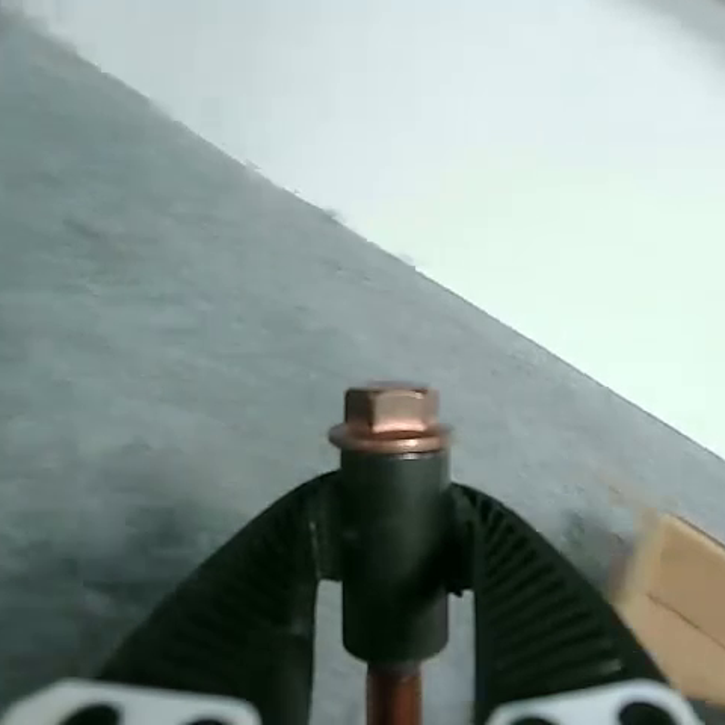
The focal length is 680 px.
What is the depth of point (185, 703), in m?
0.070
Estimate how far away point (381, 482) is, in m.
0.110
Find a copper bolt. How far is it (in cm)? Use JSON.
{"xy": [390, 416], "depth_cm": 11.3}
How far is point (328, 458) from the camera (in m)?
0.285
